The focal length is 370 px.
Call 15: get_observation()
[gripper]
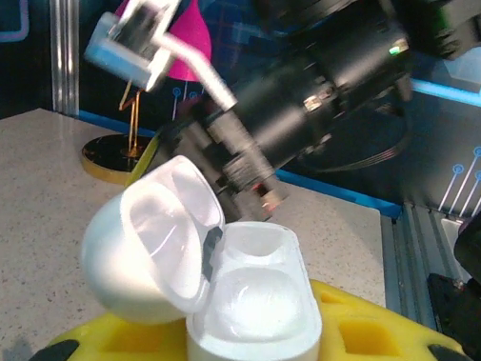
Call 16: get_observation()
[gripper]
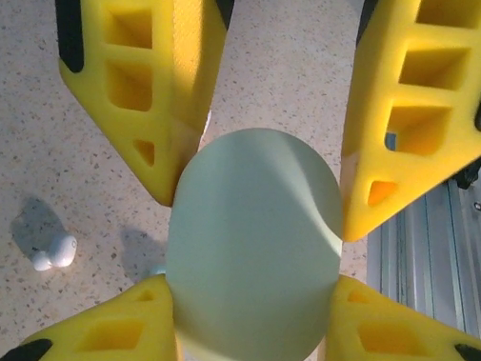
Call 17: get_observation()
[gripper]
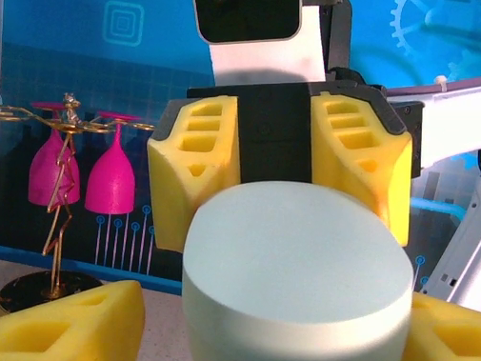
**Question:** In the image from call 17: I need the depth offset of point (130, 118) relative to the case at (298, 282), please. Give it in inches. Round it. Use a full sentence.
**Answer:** The distance from the camera to point (130, 118) exceeds that to the case at (298, 282) by 26in.

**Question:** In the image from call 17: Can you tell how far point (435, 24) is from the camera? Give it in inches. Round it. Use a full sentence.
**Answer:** The distance between the lens and point (435, 24) is 25in.

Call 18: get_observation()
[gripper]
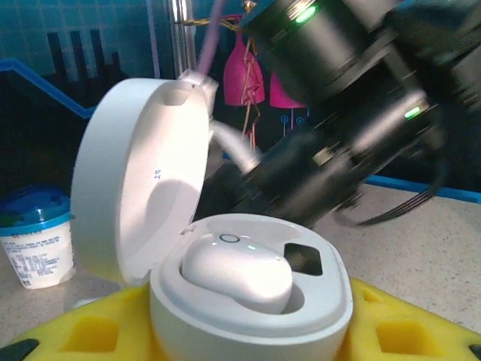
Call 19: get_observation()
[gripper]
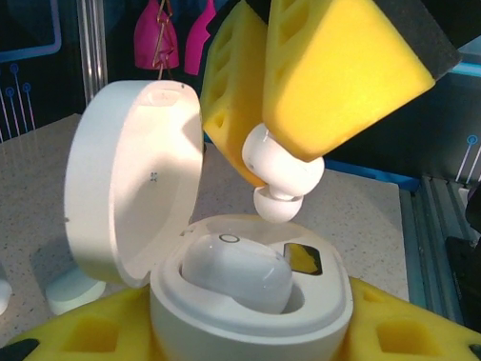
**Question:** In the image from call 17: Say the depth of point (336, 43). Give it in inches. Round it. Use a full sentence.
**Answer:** The distance from the camera to point (336, 43) comes out to 10in.

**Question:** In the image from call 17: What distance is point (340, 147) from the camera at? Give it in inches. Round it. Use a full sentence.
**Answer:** Point (340, 147) sits 4in from the camera.

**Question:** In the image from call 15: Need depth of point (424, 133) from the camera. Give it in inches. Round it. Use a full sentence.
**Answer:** The range from the camera to point (424, 133) is 24in.

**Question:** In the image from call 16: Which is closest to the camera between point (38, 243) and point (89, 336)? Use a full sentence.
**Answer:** In the depth comparison of point (38, 243) and point (89, 336), the closer one is point (89, 336).

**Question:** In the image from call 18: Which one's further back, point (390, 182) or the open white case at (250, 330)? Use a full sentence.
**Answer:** Of point (390, 182) and the open white case at (250, 330), the one with the larger depth is point (390, 182).

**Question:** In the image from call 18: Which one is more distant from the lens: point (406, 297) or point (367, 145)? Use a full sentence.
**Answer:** Looking at point (406, 297) and point (367, 145), the one further back is point (406, 297).

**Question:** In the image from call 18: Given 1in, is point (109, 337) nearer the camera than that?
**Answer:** No.

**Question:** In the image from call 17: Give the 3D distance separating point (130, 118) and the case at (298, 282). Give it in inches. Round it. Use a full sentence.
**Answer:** distance from point (130, 118) to the case at (298, 282) is roughly 27in

